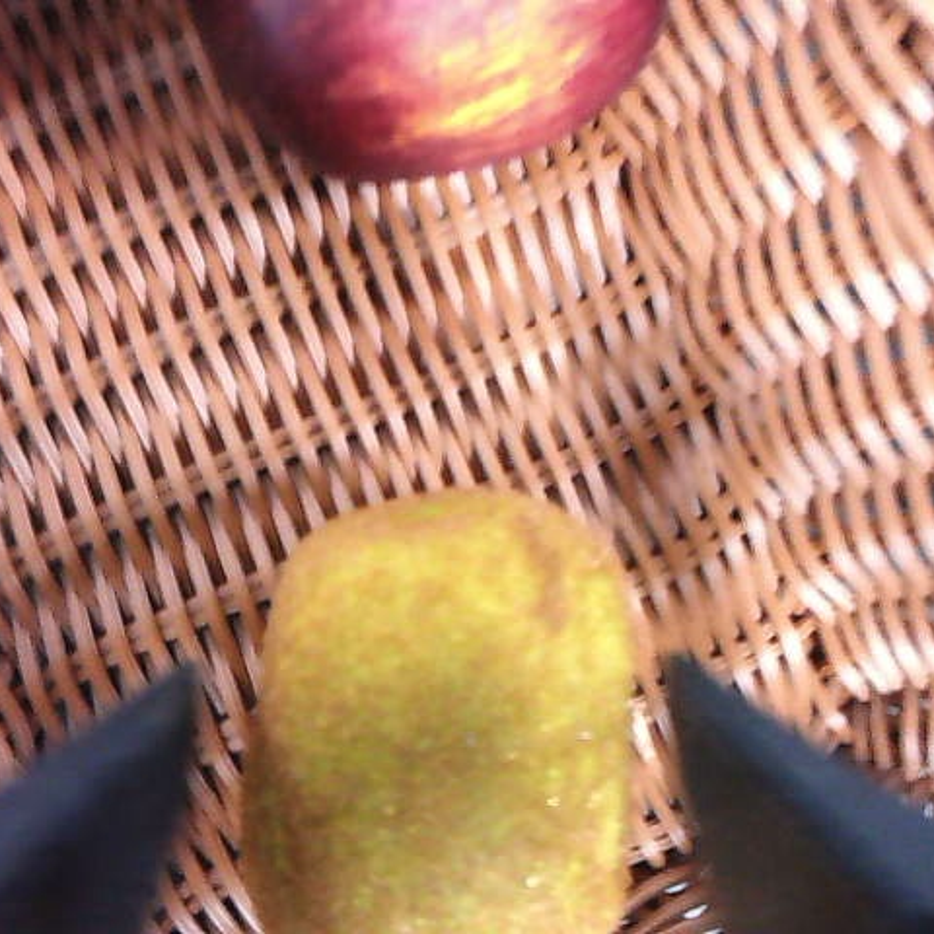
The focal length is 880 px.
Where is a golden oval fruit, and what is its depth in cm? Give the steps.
Pixel: (440, 711)
Edges: (259, 710), (631, 710)
Apparent size = 631 - 259 = 372 px
True size ≈ 4.5 cm
Distance = focal length × true size / apparent size = 880 × 4.5 / 372 = 10.6 cm
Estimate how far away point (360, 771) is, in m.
0.101
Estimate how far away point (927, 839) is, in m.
0.076
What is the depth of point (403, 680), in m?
0.102
